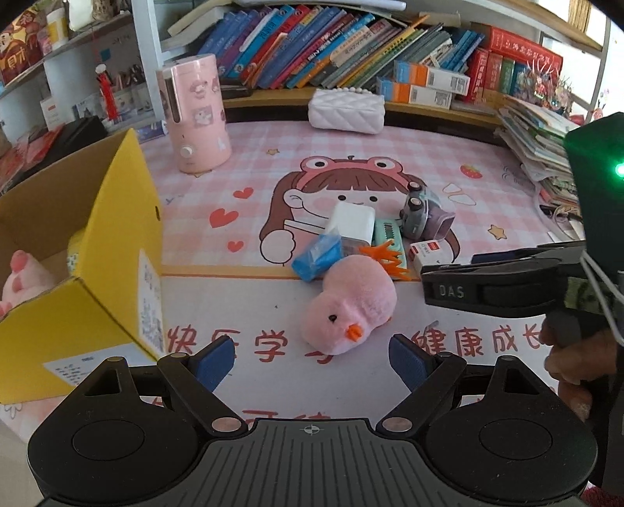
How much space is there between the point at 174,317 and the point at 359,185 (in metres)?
0.255

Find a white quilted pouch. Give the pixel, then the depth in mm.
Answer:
(345, 111), 406 mm

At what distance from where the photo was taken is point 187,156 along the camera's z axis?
346 mm

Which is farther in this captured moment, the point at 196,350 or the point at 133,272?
the point at 196,350

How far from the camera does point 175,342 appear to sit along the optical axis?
21.1 centimetres

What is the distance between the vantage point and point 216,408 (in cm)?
6.6

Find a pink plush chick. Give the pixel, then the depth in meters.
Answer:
(351, 306), 0.183 meters

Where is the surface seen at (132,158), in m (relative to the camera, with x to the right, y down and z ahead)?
(-0.171, -0.104, 0.222)

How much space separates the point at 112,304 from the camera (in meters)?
0.134

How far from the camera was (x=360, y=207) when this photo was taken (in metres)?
0.275

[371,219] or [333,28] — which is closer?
[371,219]

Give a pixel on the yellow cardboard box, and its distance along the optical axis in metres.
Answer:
(113,250), 0.155 metres

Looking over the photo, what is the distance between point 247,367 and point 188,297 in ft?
0.285

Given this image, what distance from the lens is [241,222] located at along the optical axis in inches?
11.84

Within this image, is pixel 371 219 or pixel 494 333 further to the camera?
pixel 371 219

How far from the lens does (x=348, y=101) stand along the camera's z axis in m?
0.408

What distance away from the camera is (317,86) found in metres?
0.525

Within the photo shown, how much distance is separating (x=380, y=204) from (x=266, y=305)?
0.175 meters

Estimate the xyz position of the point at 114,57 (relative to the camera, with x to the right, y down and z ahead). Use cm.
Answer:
(-62.1, -66.2, 56.2)

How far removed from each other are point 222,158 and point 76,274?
1.038 feet

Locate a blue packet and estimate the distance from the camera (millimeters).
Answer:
[317, 257], 225 millimeters

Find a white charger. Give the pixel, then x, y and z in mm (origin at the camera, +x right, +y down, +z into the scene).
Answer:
[353,222], at (36, -42, 260)

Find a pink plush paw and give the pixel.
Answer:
[22, 273]
